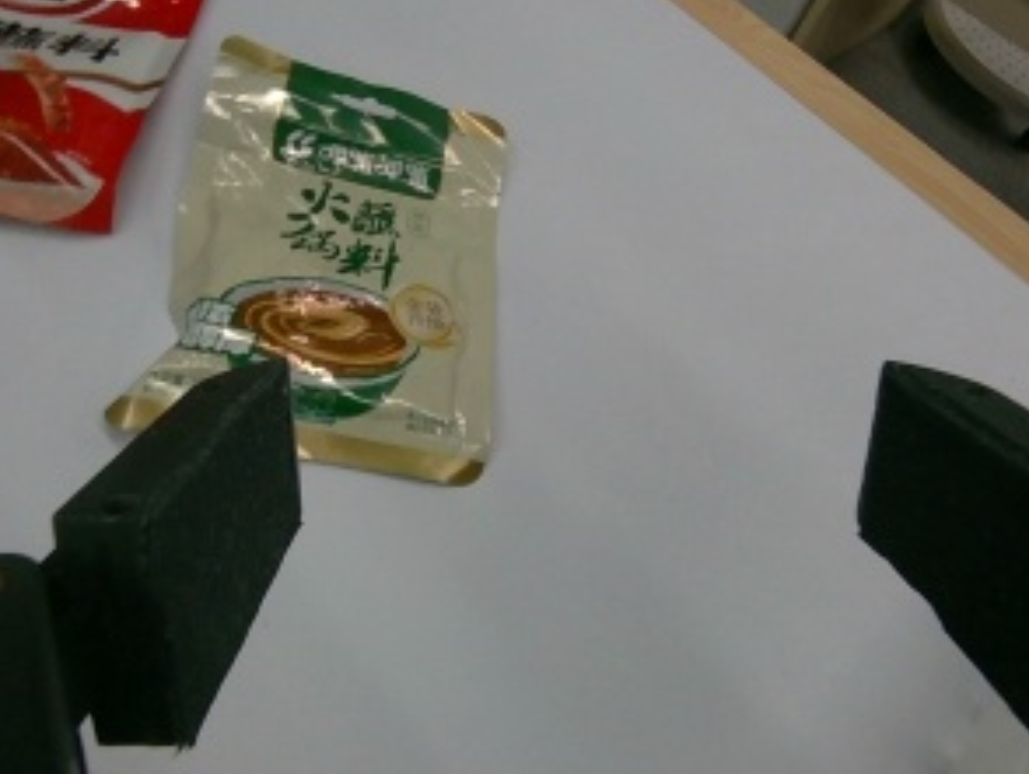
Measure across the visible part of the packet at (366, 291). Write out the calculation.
Physical size ≈ 12.6 cm
Edges: (178, 232), (491, 331)
Apparent size = √((491 - 178)² + (331 - 232)²) = 328 px
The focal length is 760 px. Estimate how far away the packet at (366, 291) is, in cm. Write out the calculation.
Distance from the camera = focal length × physical size / apparent size = 760 × 12.6 / 328 = 29.2 cm
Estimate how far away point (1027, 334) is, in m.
0.379
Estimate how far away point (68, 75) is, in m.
0.308
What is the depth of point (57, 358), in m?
0.257
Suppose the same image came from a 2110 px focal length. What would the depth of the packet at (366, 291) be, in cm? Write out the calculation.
Distance from the camera = focal length × physical size / apparent size = 2110 × 12.6 / 328 = 81.1 cm
